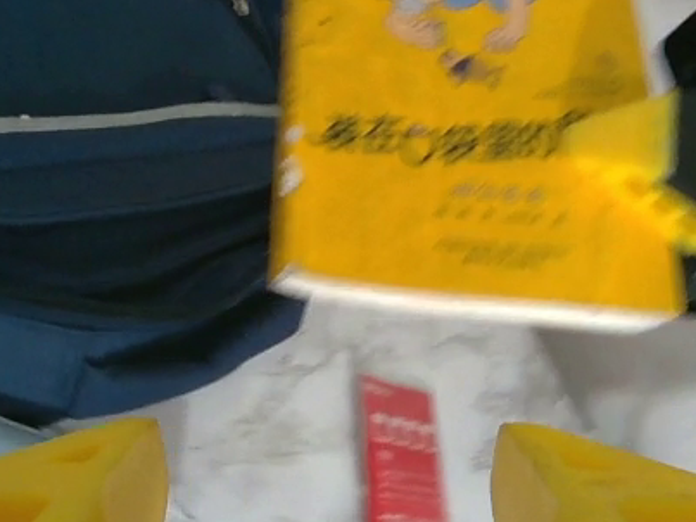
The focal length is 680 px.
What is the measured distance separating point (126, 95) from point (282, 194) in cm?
18.5

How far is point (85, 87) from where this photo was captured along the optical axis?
0.340 metres

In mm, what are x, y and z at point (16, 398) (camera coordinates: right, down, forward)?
(-145, 60, 291)

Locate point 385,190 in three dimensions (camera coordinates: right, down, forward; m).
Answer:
(0.013, -0.024, 0.228)

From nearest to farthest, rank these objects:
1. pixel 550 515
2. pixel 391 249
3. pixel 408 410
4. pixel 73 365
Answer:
pixel 550 515 < pixel 391 249 < pixel 73 365 < pixel 408 410

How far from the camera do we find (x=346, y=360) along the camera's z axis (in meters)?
0.482

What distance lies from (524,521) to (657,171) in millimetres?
174

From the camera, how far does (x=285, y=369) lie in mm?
441

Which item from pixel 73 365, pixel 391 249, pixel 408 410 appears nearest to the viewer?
pixel 391 249

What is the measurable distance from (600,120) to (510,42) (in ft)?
0.158

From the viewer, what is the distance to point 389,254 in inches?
8.67

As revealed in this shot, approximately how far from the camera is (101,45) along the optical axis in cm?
36.2

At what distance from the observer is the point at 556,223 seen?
0.776 feet

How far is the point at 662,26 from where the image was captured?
582 mm

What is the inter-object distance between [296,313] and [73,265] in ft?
0.421

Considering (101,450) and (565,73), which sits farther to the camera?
(565,73)

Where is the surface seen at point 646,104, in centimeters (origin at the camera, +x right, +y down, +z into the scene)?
(10.4, -5.4, 23.6)

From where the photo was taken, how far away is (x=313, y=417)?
440 mm

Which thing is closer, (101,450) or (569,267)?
(101,450)

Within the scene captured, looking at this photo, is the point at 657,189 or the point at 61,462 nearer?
the point at 61,462

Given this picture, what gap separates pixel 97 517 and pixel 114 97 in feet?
1.058

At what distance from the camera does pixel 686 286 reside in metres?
0.264

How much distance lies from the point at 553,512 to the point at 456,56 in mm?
211
